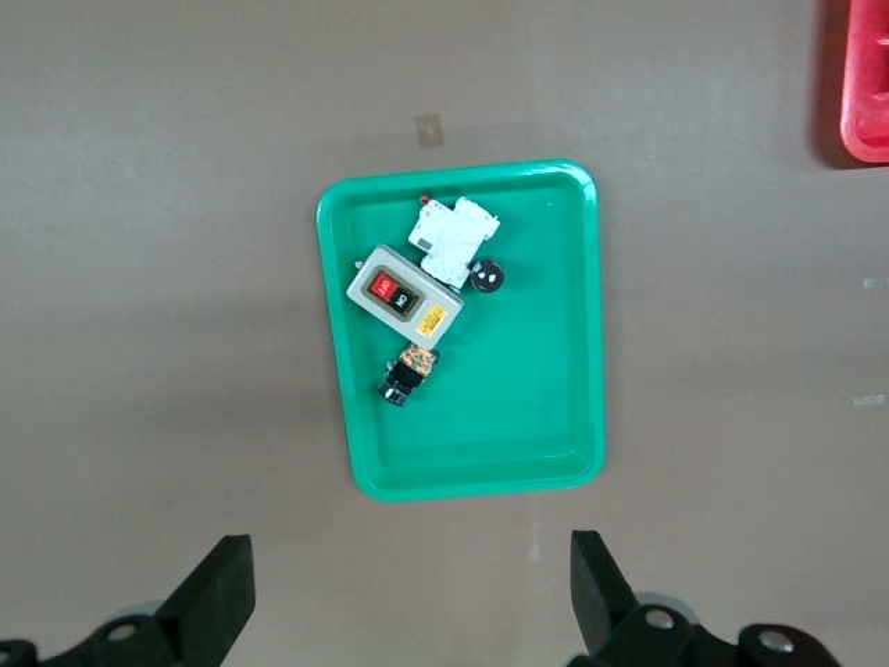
Question: With 25 inches more along my pointing direction, would I still be short of the switch box at pixel (x=404, y=295)?
Answer: No.

Question: How do I reposition the tool tip sideways and up or down so it's aimed at the switch box at pixel (x=404, y=295)?
Answer: 1.2 inches left / 2.9 inches up.

Question: For alignment with the green tray at pixel (x=542, y=403), what lateral step should the arm take?
Answer: 4.3 inches right.

Question: Can you tell how far the green tray at pixel (x=542, y=403) is from the camera?
Answer: 22.6 inches.

